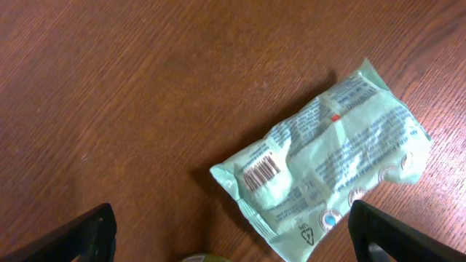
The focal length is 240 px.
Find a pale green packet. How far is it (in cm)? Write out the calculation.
Location: (353, 142)
Endpoints: (249, 220), (407, 108)
Apparent size = √((407 - 249)² + (220 - 108)²) = 194 px
Physical size ≈ 11.5 cm
Distance = focal length × physical size / apparent size = 240 × 11.5 / 194 = 14.2 cm
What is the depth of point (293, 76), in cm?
18.5
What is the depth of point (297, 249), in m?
0.146
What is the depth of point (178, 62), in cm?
19.7
